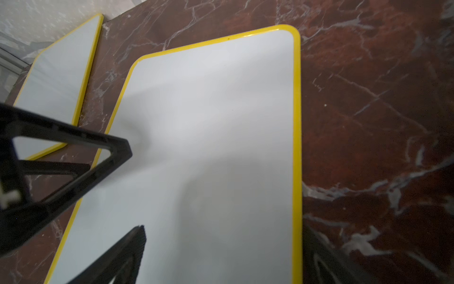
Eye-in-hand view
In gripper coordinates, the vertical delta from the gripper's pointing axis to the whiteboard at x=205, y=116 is 41 millimetres up.
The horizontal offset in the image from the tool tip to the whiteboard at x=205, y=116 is 16 millimetres left.
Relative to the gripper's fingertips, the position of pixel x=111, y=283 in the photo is lower.
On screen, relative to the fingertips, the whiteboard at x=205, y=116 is higher.
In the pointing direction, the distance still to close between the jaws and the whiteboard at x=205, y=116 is 84 millimetres.
